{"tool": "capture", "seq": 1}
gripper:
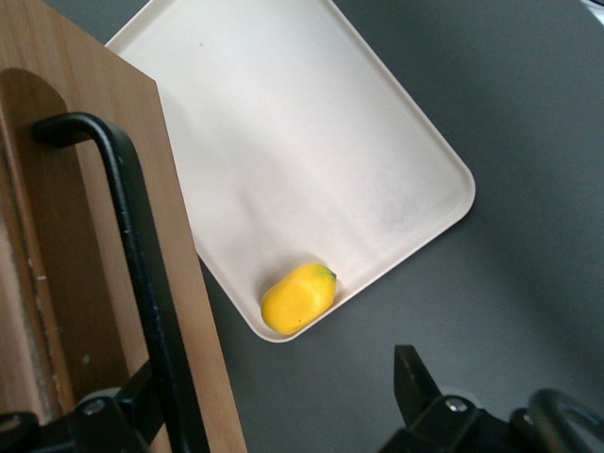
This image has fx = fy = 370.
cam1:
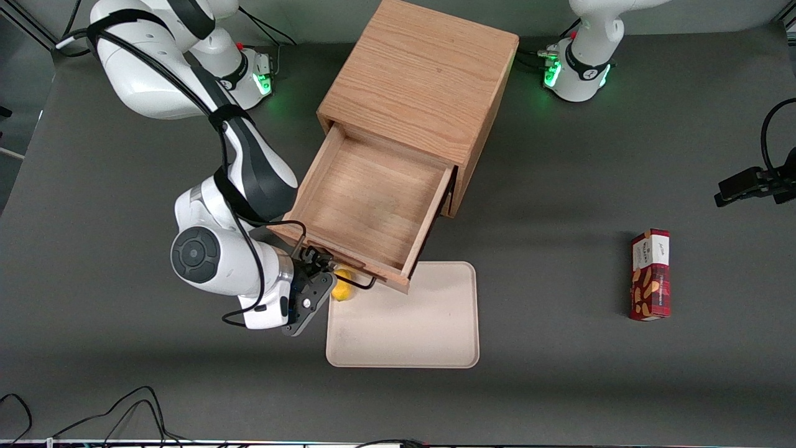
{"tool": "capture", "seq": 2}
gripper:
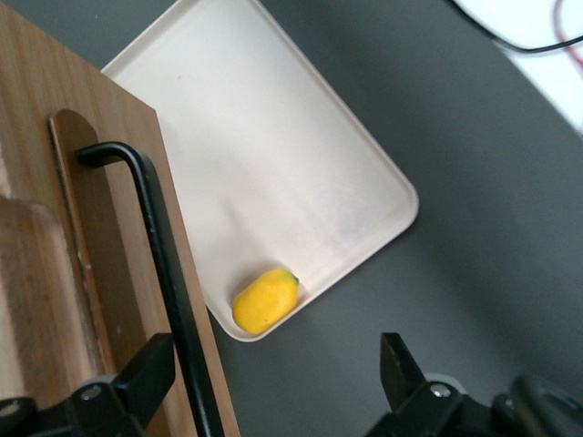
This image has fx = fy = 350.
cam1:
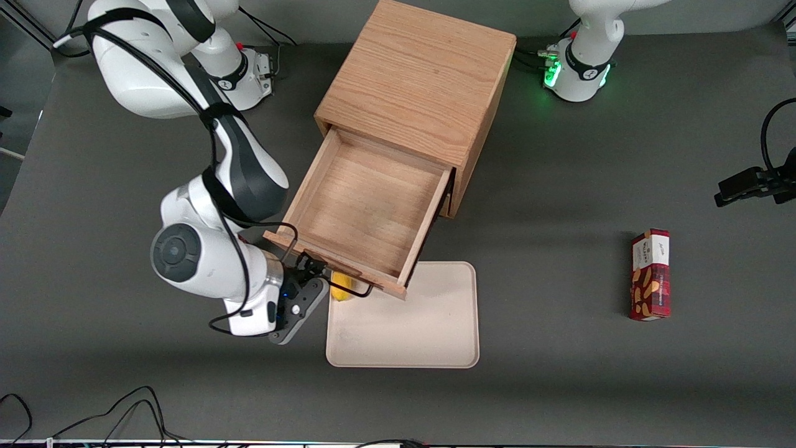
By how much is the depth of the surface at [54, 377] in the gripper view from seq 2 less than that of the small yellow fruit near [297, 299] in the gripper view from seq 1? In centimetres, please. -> 20.4cm
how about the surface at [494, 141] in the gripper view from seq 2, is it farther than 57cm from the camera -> Nope
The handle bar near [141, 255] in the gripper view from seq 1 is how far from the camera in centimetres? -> 11.5cm
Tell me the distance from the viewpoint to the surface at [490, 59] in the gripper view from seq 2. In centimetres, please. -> 37.6cm
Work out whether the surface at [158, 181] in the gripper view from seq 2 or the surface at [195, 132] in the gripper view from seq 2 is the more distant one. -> The surface at [195, 132] in the gripper view from seq 2
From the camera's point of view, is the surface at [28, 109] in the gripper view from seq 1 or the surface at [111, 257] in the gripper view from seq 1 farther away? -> The surface at [111, 257] in the gripper view from seq 1
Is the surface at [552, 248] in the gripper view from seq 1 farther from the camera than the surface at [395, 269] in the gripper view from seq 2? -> Nope
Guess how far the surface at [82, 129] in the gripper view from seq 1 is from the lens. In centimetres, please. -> 12.5cm
